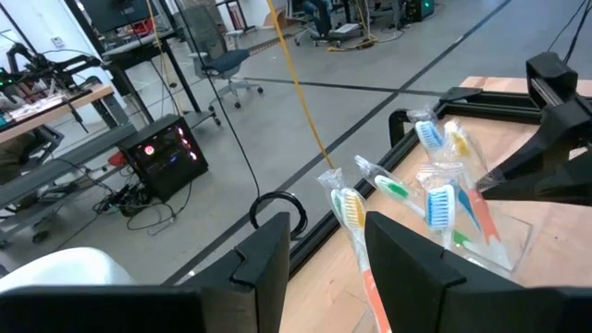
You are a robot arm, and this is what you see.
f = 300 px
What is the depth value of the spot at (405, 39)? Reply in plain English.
It's roughly 369 cm from the lens.
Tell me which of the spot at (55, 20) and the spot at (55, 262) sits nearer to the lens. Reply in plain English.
I'd say the spot at (55, 262).
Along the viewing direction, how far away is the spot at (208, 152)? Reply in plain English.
Its depth is about 267 cm.
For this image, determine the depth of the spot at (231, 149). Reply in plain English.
Approximately 258 cm.
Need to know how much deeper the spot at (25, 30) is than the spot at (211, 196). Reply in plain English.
127 cm behind.
